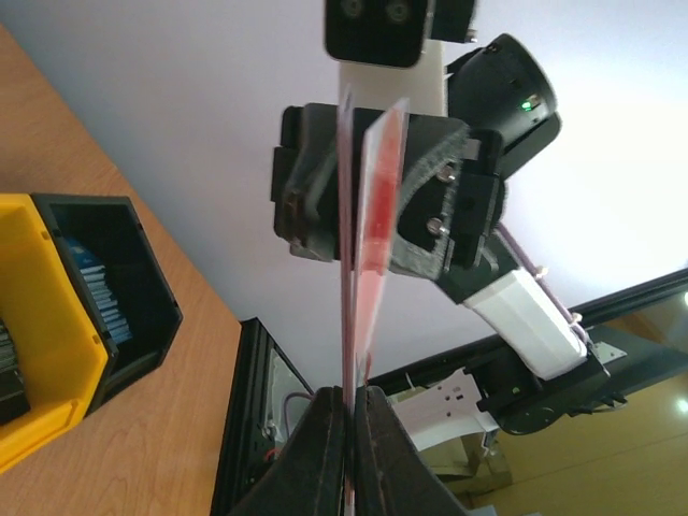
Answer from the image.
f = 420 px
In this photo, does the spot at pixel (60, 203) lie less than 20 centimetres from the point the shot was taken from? no
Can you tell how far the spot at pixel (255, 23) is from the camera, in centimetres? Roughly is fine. Estimated at 54 centimetres.
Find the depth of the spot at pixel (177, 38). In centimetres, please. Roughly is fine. The spot at pixel (177, 38) sits about 54 centimetres away.
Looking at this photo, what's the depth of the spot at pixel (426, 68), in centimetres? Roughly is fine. Close to 18 centimetres.
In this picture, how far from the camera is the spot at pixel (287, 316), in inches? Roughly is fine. 32 inches, roughly.
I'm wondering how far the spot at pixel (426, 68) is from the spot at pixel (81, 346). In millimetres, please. About 312 millimetres apart.
